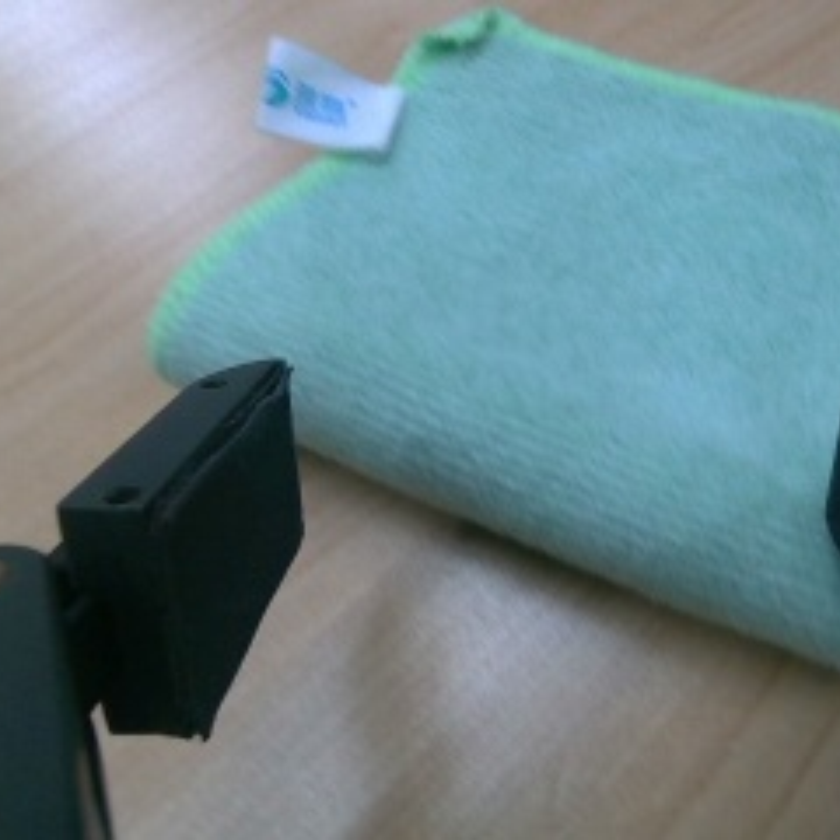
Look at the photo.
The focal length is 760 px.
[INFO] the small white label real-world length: 3.0 cm
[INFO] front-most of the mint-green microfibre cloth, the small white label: The mint-green microfibre cloth
